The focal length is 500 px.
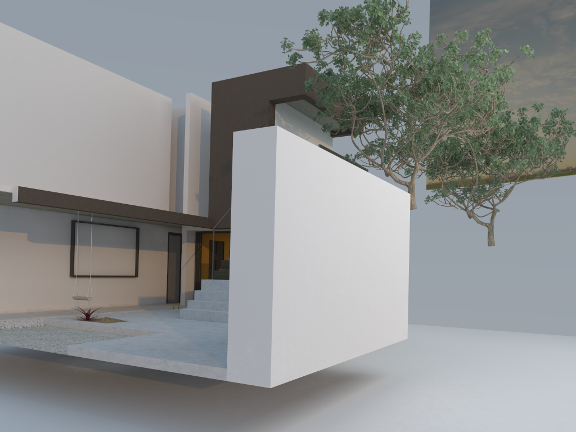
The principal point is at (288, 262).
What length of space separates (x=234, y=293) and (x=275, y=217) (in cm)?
82

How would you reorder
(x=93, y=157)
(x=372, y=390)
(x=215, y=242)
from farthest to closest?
1. (x=215, y=242)
2. (x=93, y=157)
3. (x=372, y=390)

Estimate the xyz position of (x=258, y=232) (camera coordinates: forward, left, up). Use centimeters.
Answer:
(454, 27, 28)

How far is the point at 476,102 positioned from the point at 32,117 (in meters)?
9.80

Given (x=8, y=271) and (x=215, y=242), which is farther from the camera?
(x=215, y=242)

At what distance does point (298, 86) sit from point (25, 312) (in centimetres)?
777

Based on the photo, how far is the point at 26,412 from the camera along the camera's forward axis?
18.7 ft

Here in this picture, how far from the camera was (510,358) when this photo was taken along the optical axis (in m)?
10.3

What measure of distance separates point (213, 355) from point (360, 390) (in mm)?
2661

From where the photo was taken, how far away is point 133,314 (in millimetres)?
9843

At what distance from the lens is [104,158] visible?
12096 millimetres

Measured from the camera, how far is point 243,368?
4587 millimetres

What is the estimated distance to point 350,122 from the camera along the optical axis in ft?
35.4

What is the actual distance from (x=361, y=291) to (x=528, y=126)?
417 inches

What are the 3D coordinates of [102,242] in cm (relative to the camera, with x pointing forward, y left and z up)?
(1205, 450, 50)

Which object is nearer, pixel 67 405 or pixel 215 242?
pixel 67 405

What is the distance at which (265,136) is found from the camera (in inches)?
178

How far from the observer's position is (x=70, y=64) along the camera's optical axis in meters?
11.2

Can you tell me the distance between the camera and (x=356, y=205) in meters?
6.13

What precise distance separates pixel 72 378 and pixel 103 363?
3.91ft

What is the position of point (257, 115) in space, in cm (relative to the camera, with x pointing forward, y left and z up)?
(1203, 73, 358)

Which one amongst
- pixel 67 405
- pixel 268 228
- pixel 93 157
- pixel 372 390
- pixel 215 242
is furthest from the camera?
pixel 215 242

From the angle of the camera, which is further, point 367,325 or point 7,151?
point 7,151
